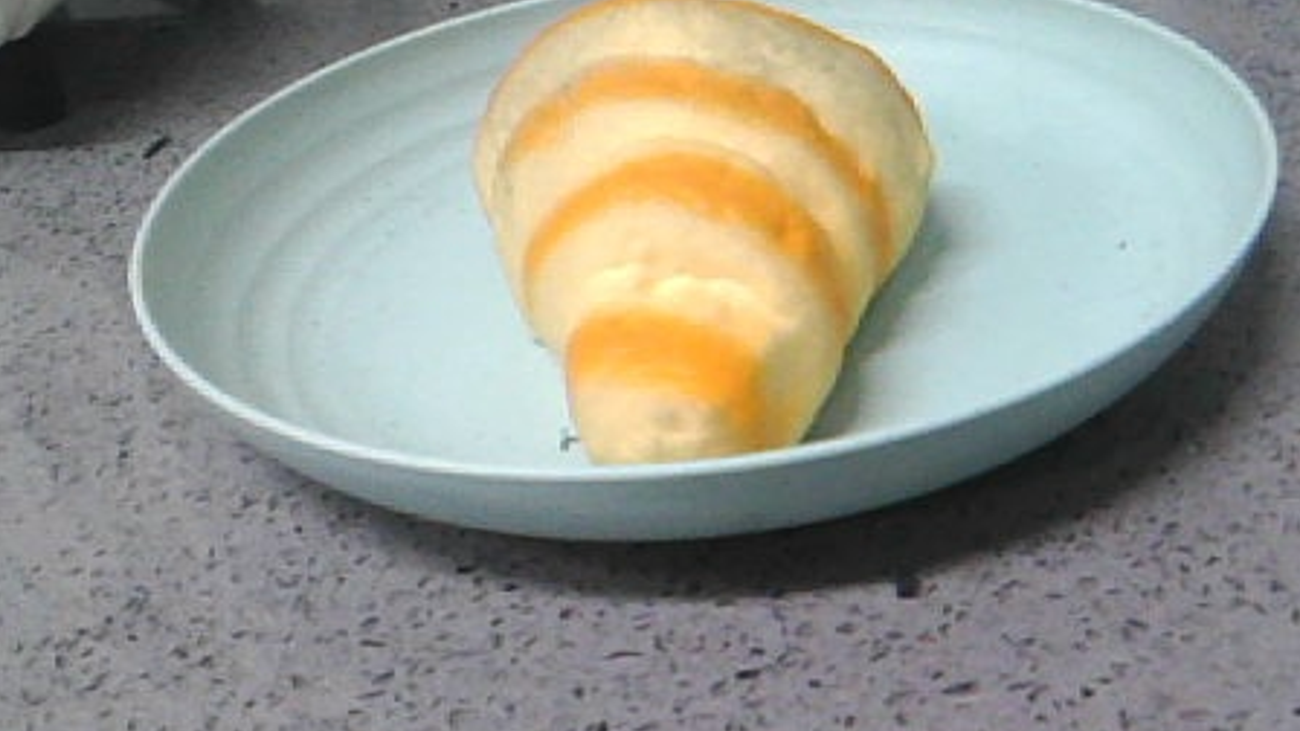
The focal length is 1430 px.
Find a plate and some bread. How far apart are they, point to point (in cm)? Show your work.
Plate: at (320, 288), depth ~ 27.7 cm
Bread: at (700, 163), depth ~ 22.4 cm
Difference in the image plane ~ 7.8 cm
Depth difference = 27.7 - 22.4 = 5.3 cm
Straight-line distance = sqrt(difference in the image plane**2 + depth difference**2) = sqrt(7.8**2 + 5.3**2) = 9.4 cm
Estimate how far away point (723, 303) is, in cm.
21.2
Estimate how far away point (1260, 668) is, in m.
0.186
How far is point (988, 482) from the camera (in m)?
0.220
